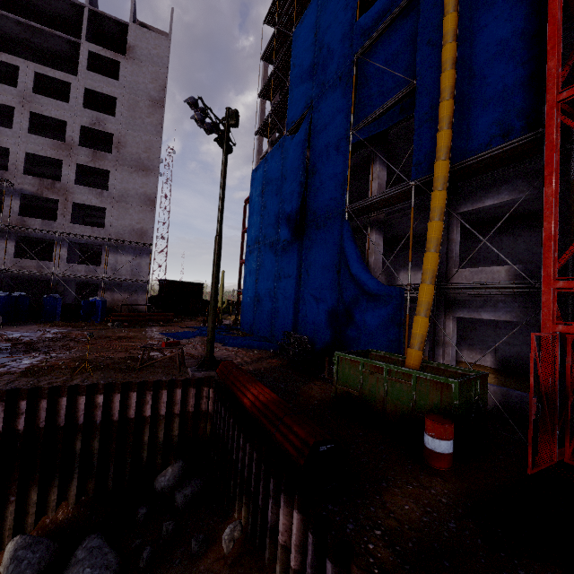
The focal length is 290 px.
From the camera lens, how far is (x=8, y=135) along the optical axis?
26797 mm

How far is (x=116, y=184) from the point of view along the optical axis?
3059cm

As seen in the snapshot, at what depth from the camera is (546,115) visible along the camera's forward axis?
629cm

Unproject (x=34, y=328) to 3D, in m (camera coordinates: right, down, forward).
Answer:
(-18.36, 3.03, 20.88)

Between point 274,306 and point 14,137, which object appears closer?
point 274,306

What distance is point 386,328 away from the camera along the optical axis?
1130 centimetres

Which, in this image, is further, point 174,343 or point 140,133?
point 140,133

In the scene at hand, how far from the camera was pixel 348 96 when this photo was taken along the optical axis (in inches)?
589

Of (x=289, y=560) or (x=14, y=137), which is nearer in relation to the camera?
(x=289, y=560)

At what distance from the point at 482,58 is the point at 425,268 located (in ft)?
21.9

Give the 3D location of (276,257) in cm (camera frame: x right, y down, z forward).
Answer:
(-78, -220, 2164)

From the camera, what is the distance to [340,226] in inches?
579

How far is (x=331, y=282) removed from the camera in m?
15.0

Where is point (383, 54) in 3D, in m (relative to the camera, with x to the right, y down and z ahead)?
(4.54, -10.95, 13.50)

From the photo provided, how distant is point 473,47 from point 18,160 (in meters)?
36.3

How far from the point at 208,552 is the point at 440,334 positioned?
33.0ft

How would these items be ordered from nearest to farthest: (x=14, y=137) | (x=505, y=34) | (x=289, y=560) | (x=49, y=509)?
1. (x=289, y=560)
2. (x=505, y=34)
3. (x=49, y=509)
4. (x=14, y=137)

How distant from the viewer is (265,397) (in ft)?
23.9

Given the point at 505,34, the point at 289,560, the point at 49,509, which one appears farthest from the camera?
the point at 49,509

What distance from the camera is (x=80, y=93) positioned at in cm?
2931

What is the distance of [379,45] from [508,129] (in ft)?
30.7

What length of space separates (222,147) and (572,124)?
1124 centimetres

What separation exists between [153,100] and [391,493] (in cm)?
4050
